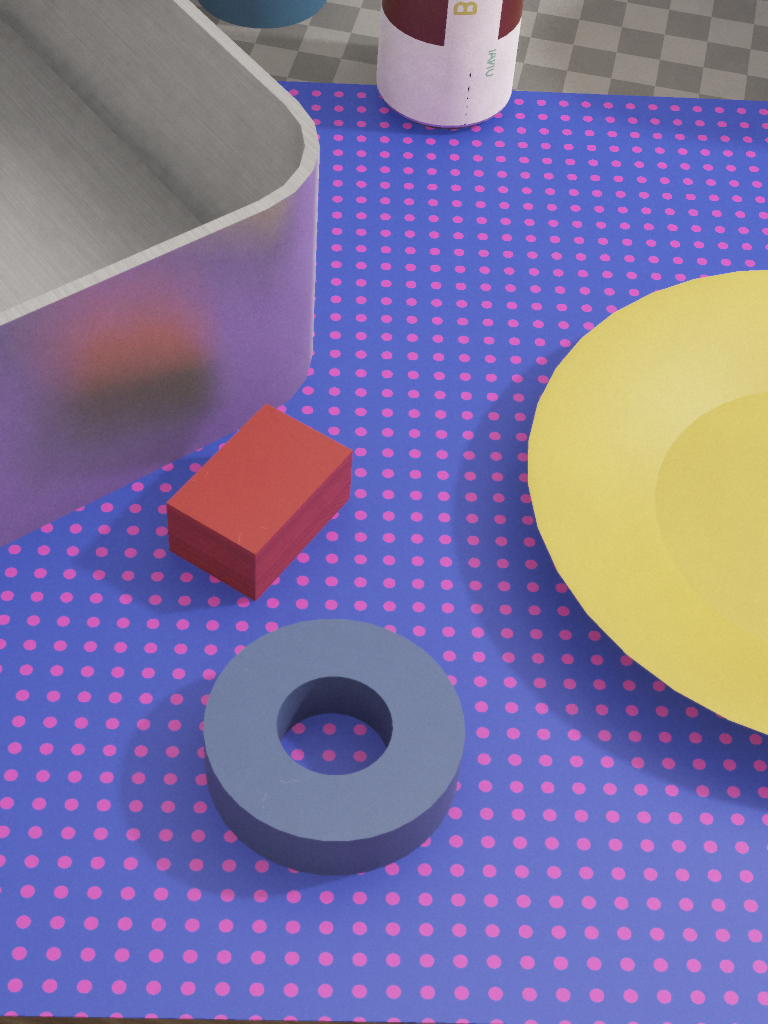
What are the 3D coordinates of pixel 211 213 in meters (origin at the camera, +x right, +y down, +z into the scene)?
(-0.061, -0.105, 0.627)

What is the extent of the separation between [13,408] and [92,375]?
2.6 centimetres

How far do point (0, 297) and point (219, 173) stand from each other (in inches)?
3.39

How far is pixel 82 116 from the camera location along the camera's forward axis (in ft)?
2.21

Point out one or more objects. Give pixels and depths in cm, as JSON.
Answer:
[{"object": "block", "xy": [259, 501], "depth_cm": 53.2}]

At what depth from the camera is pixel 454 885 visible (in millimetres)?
480

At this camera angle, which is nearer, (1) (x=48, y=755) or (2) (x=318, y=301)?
(1) (x=48, y=755)

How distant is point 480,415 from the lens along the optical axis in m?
0.59

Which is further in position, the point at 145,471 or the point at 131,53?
the point at 131,53

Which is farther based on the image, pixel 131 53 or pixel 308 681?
pixel 131 53

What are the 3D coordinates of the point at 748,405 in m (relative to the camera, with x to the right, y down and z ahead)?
(0.122, -0.036, 0.594)

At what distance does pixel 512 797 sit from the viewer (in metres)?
0.50

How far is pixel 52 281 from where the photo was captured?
24.21 inches

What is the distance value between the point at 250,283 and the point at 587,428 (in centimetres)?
11.9

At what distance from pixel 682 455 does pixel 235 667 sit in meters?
0.17

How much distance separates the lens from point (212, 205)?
24.54 inches

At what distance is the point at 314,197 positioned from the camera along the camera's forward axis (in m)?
0.54

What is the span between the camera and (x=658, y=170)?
0.68m
